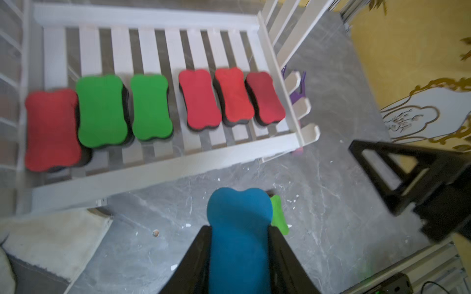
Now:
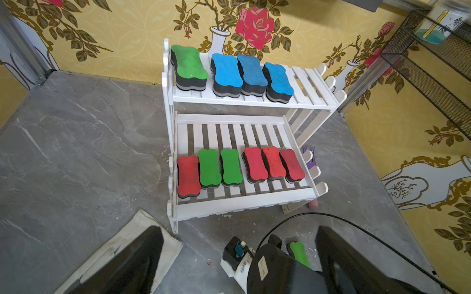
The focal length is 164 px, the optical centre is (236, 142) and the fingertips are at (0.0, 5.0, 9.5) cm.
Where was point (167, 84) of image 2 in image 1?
out of view
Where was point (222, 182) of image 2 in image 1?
[134, 137]
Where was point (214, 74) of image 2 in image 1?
out of view
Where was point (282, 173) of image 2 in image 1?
[247, 114]
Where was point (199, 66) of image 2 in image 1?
out of view
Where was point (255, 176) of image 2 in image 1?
[197, 121]
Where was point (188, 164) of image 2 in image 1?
[51, 107]
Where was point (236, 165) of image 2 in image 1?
[161, 105]
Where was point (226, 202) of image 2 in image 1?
[144, 170]
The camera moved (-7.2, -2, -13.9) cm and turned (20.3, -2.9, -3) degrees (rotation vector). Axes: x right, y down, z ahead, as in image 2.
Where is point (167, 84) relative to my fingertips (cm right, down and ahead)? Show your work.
Same point in image 1: out of view, so can't triangulate
Estimated depth ≈ 20.3 cm
Right of the camera ≈ -8.5 cm
Down from the camera ≈ -6.7 cm
Offset = (right, down, depth) - fingertips = (-8.5, -6.7, 20.3) - (0.0, 5.0, 9.5) = (-8.5, -11.7, 10.8) cm
Between the fingers? no
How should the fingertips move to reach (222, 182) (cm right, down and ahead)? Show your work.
Same point in image 1: (134, 137)
Lens distortion: small
Without the rotation = (134, 137) rotated by (-20.3, 2.9, 3) degrees = (140, 191)
Parallax in x = 140 - 222 = -82 px
Pixels from centre = 140 - 236 = -96 px
Depth = (focal length × move right - pixels from centre × move ahead) / parallax = (164 × (-7.2) - (-96) × (-13.9)) / (-82) = (-1180.8 - 1334.4) / (-82) = -2515.2 / (-82) = 30.7 cm
Right of the camera ≈ -2.6 cm
Down from the camera ≈ 7.0 cm
Offset = (right, down, depth) - fingertips = (-2.6, 7.0, 30.7) - (0.0, 5.0, 9.5) = (-2.6, 2.0, 21.2) cm
Between the fingers? no
